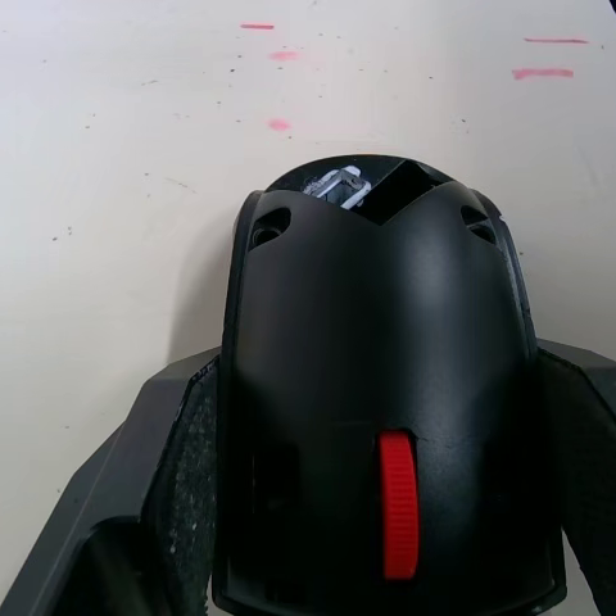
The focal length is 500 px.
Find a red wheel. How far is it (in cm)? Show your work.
Position in the image: (397, 520)
Opposite edges: (397, 431), (402, 578)
Size in the image = √((402 - 397)² + (578 - 431)²) = 147 px
Real size ≈ 2.0 cm
Distance from the camera = focal length · real size / size in the image = 500 · 2.0 / 147 = 6.8 cm
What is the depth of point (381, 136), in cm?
14.9
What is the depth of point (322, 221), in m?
0.096
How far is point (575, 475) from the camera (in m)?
0.074
